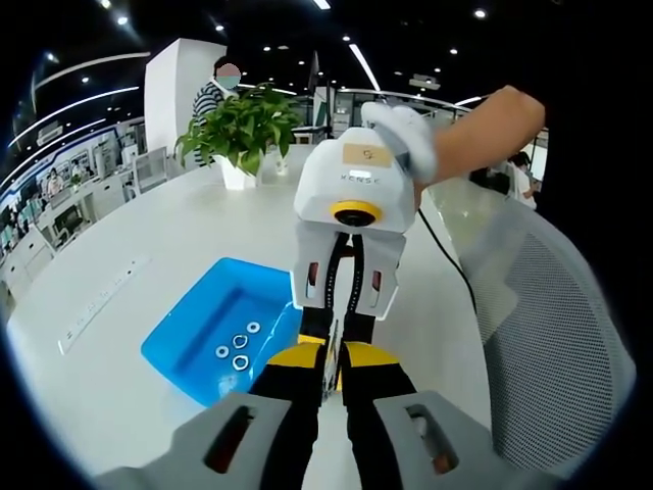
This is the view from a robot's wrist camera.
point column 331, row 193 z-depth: 10 cm
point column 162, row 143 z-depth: 214 cm
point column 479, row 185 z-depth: 395 cm
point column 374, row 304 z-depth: 15 cm
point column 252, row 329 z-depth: 23 cm
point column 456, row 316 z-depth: 25 cm
